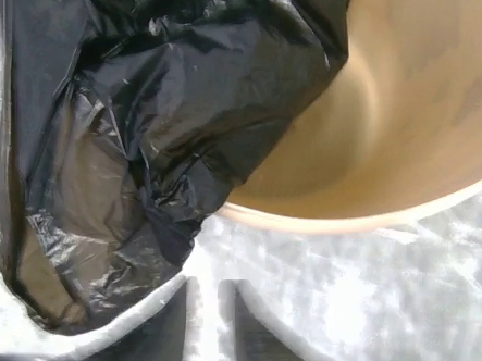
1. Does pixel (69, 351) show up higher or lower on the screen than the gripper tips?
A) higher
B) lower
B) lower
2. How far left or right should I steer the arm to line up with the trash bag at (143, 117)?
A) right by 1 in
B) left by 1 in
B) left by 1 in
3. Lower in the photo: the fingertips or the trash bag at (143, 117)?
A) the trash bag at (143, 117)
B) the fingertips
B) the fingertips
